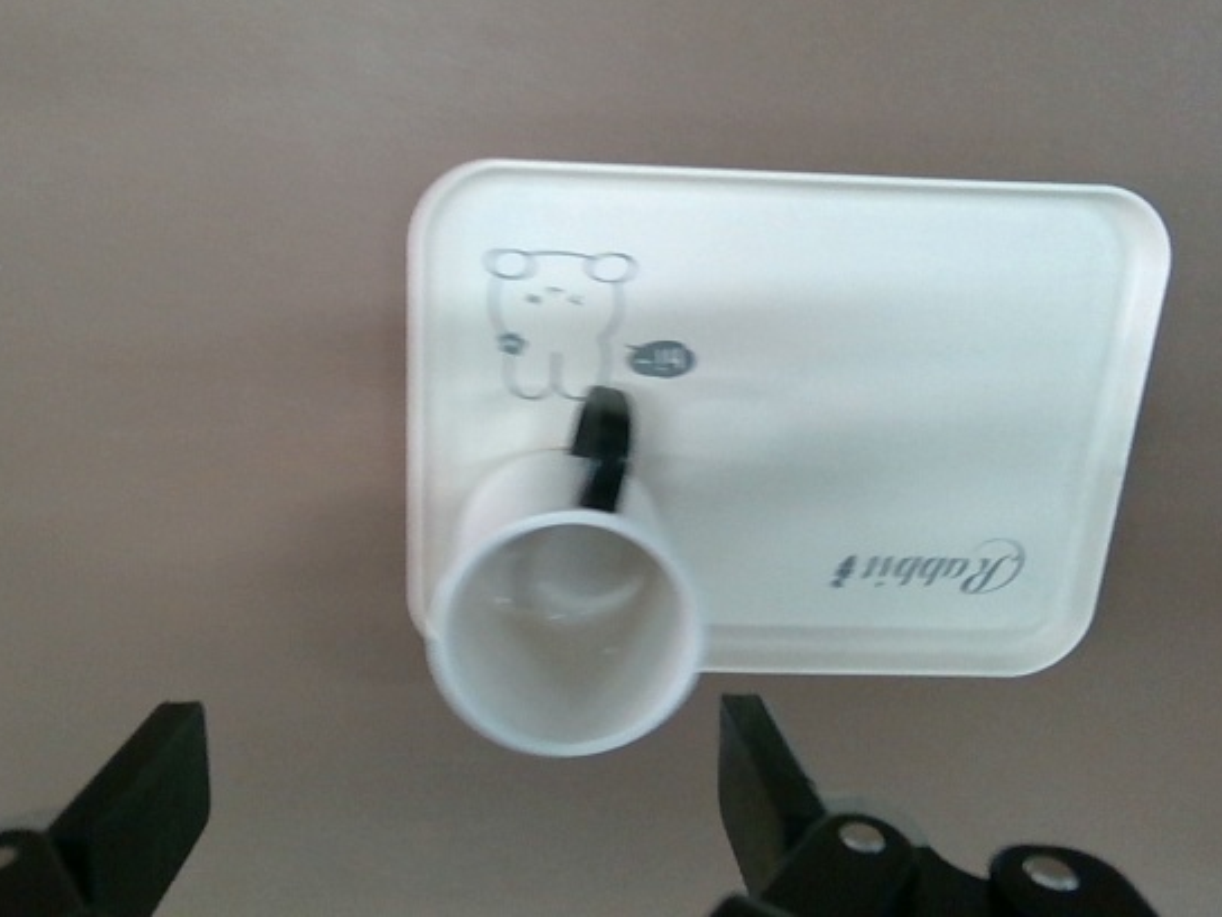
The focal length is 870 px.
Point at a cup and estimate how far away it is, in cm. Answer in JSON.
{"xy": [568, 631], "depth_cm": 38.8}
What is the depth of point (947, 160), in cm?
34.7
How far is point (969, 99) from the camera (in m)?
0.34
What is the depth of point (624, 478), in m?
0.31
